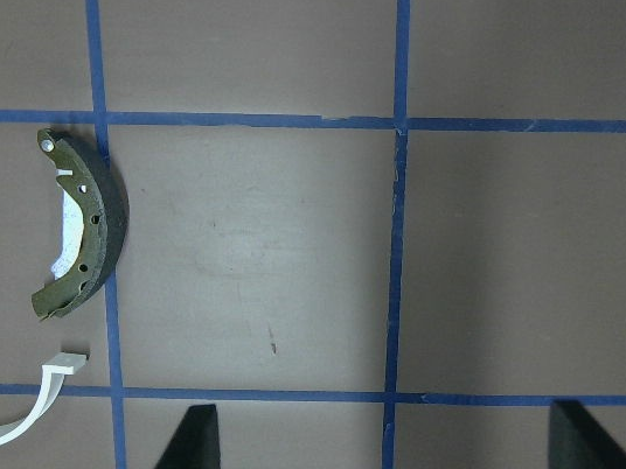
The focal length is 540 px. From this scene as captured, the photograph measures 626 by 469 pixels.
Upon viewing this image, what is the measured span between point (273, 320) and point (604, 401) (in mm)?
300

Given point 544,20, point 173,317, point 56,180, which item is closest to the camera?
point 544,20

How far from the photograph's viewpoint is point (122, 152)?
441mm

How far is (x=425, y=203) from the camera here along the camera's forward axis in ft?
1.439

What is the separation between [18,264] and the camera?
46.6 centimetres

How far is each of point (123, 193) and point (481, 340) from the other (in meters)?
0.325

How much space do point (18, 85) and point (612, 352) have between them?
21.19 inches

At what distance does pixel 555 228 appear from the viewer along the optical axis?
43.8 cm

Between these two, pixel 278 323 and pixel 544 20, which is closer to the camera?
pixel 544 20

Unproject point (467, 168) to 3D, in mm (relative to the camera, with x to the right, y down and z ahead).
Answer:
(125, -53, 431)

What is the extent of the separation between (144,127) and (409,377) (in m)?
0.305

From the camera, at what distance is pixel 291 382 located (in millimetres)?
479

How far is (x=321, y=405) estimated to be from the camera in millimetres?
483

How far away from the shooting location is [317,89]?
42.2cm

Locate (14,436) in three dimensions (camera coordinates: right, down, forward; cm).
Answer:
(-25.6, 17.4, 48.2)

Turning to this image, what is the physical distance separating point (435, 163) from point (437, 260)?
8.1 cm

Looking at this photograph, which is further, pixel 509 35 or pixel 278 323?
pixel 278 323

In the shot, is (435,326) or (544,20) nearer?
(544,20)

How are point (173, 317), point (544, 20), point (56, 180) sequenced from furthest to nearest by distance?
point (173, 317) > point (56, 180) > point (544, 20)

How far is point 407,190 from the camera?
1.434ft

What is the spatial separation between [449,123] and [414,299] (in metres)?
0.149

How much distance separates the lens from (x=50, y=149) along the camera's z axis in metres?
0.424

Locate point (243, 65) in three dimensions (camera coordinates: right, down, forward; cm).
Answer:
(-5.4, -13.2, 42.1)
